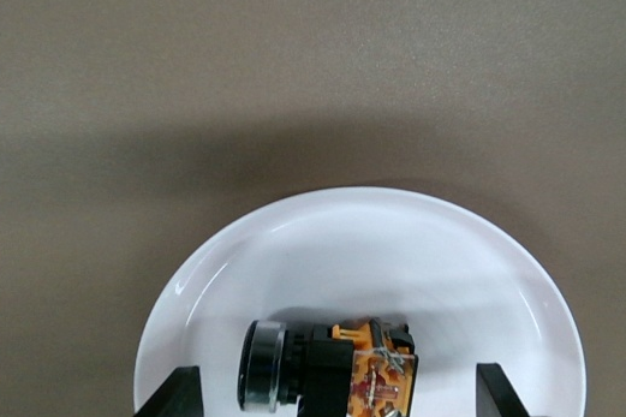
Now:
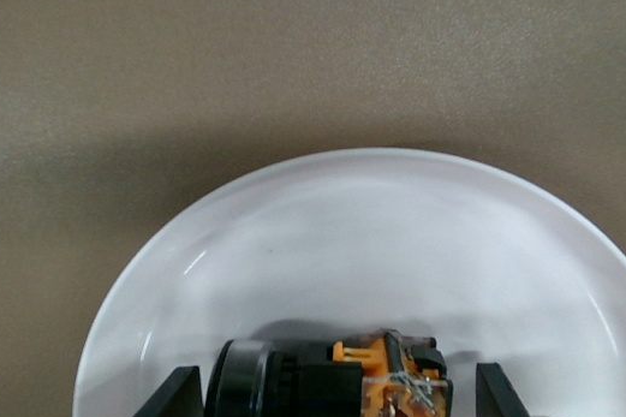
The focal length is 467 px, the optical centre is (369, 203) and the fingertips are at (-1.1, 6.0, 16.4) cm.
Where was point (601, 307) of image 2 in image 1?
[531, 307]
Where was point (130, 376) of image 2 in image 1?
[176, 344]
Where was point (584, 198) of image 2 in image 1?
[523, 226]
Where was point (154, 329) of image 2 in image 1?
[195, 311]
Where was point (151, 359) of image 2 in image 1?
[193, 332]
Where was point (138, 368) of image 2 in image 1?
[182, 338]
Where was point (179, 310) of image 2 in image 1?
[216, 296]
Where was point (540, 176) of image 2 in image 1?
[491, 209]
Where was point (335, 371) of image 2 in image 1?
[334, 346]
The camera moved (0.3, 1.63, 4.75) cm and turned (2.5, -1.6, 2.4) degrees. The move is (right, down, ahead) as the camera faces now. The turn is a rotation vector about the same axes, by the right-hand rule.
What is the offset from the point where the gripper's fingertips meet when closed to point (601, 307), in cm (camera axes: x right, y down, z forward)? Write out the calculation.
Same point in image 1: (531, 307)
Lens distortion: small
With the camera's turn undone = (531, 307) rotated by (-2.5, 1.6, -2.4) degrees = (552, 322)
Parallax in x = 552 - 601 = -49 px
Pixels from centre = 552 - 369 = 183 px
Depth = (focal length × move right - pixels from centre × move ahead) / parallax = (467 × 0.3 - 183 × 4.75) / (-49) = (140.1 - 869.25) / (-49) = -729.15 / (-49) = 14.9 cm
Right of the camera = (x - centre x) × depth / focal length = (601 - 369) × 14.9 / 467 = 7.4 cm
Down from the camera = (y - centre y) × depth / focal length = (307 - 203) × 14.9 / 467 = 3.3 cm
Offset = (right, down, depth) - fingertips = (7.4, 3.3, 14.9) - (-1.1, 6.0, 16.4) = (8.5, -2.7, -1.5) cm
If I closed now, would that point be between the fingertips? no
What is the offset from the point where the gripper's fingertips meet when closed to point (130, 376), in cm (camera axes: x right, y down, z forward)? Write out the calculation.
Same point in image 1: (176, 344)
Lens distortion: small
With the camera's turn undone = (176, 344) rotated by (-2.5, 1.6, -2.4) degrees = (195, 373)
Parallax in x = 195 - 130 = 65 px
Pixels from centre = 195 - 369 = -174 px
Depth = (focal length × move right - pixels from centre × move ahead) / parallax = (467 × 0.3 - (-174) × 4.75) / 65 = (140.1 - (-826.5)) / 65 = 966.6 / 65 = 14.9 cm
Right of the camera = (x - centre x) × depth / focal length = (130 - 369) × 14.9 / 467 = -7.6 cm
Down from the camera = (y - centre y) × depth / focal length = (376 - 203) × 14.9 / 467 = 5.5 cm
Offset = (right, down, depth) - fingertips = (-7.6, 5.5, 14.9) - (-1.1, 6.0, 16.4) = (-6.5, -0.5, -1.5) cm
If I closed now, would that point be between the fingertips? no
